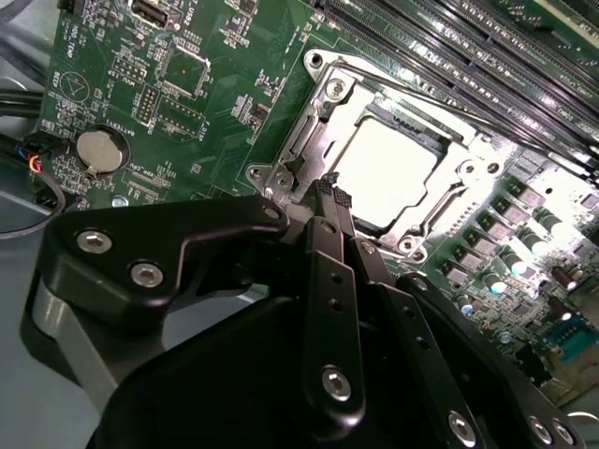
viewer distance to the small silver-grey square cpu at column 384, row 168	16 centimeters
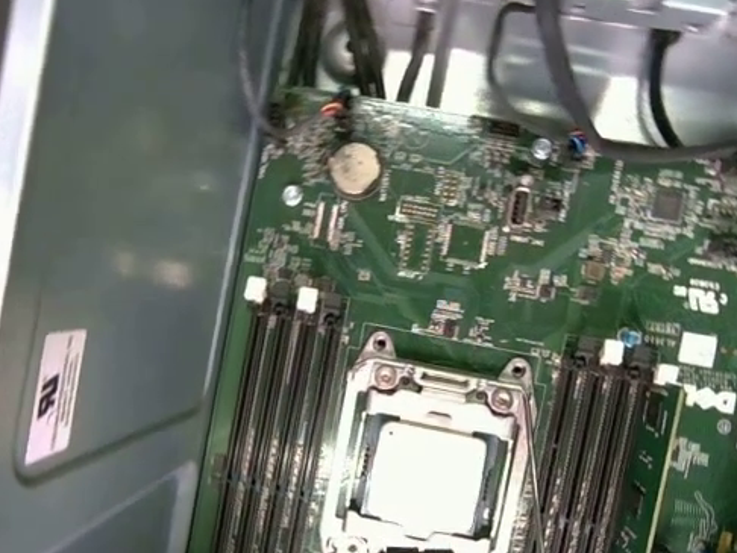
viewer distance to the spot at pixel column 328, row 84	27 centimeters
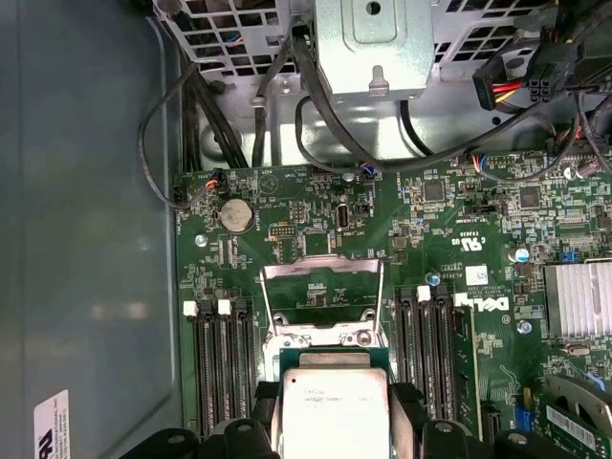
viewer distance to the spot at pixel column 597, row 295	22 centimeters
